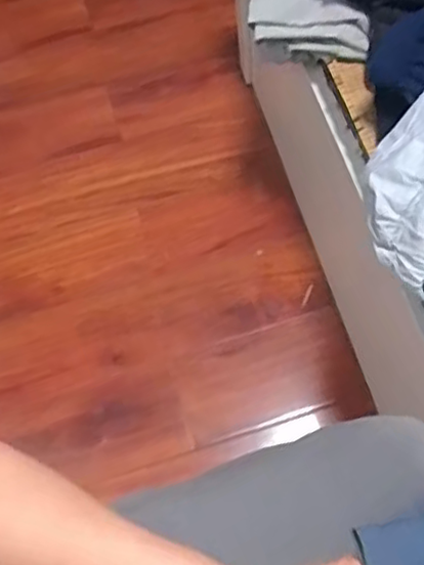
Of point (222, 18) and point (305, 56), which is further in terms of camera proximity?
point (222, 18)

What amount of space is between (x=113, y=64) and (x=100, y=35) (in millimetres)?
85

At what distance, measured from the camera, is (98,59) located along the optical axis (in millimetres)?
1346

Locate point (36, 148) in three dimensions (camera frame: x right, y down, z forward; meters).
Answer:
(-0.333, -0.255, 1.287)

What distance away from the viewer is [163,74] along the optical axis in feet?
4.373

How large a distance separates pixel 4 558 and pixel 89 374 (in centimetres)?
74.5

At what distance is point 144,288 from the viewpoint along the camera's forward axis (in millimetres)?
1154

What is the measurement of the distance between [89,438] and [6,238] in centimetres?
39.0

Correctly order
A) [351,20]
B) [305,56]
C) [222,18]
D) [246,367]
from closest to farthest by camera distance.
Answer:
[351,20]
[305,56]
[246,367]
[222,18]

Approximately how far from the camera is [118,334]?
1.125 meters

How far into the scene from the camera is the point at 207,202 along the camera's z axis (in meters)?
1.206

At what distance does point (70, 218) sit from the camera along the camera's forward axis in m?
1.213

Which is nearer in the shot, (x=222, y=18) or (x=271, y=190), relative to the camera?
(x=271, y=190)

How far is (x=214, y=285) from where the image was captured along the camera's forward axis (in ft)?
3.688

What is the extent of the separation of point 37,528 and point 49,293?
0.832 m

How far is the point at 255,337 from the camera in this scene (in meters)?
1.092

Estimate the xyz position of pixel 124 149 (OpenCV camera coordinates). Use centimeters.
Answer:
(-16.4, -25.0, 125.8)

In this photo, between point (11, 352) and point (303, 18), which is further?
point (11, 352)

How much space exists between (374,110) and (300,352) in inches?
18.24

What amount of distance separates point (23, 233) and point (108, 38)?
1.501ft

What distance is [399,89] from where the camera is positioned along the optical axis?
2.268 feet

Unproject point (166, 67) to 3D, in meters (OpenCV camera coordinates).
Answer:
(-0.093, -0.437, 1.336)

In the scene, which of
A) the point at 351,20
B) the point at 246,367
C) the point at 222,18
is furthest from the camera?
the point at 222,18
